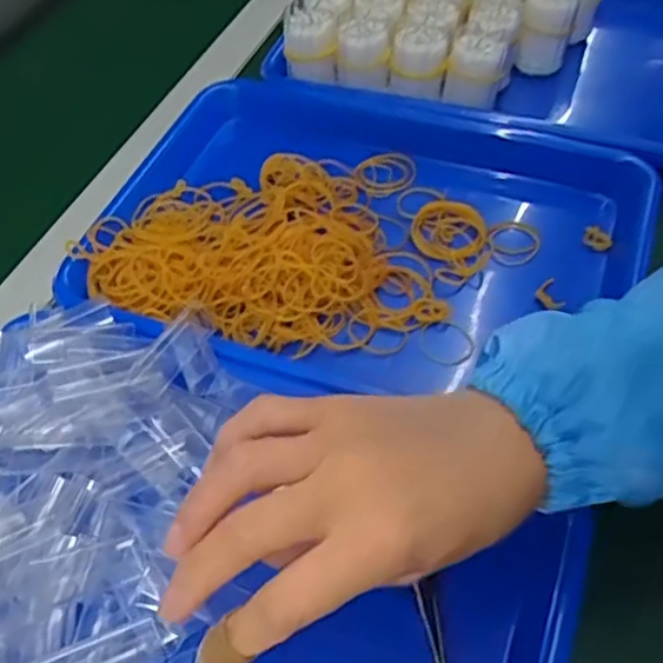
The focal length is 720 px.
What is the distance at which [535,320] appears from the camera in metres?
0.301

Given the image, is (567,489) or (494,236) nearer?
(567,489)

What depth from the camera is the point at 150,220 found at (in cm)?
47.9

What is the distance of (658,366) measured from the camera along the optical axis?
0.908ft

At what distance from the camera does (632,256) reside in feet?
1.531

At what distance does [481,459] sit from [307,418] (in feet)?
0.223

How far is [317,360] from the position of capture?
412 mm

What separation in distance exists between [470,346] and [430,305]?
3.7 centimetres

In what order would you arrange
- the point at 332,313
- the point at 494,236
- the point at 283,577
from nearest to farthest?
the point at 283,577
the point at 332,313
the point at 494,236

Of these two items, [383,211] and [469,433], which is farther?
[383,211]

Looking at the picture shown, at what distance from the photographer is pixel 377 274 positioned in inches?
17.87

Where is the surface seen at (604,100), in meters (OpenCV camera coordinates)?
(0.206, -0.174, 0.574)

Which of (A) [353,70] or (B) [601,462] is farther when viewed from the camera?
(A) [353,70]

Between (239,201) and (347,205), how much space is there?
7.4 cm

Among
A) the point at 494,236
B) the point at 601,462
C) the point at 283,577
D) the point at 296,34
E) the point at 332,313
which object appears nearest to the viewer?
the point at 283,577

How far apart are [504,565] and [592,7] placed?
18.57 inches

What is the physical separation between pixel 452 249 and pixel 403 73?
0.153 meters

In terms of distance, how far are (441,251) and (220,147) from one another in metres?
0.206

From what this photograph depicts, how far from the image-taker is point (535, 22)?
0.569 metres

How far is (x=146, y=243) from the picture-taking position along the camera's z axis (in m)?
0.451

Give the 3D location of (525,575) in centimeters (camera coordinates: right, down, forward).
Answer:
(8.7, 11.0, 32.3)

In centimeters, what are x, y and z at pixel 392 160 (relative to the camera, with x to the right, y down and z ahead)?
(4.3, -12.2, 52.8)

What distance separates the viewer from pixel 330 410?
28.4 centimetres
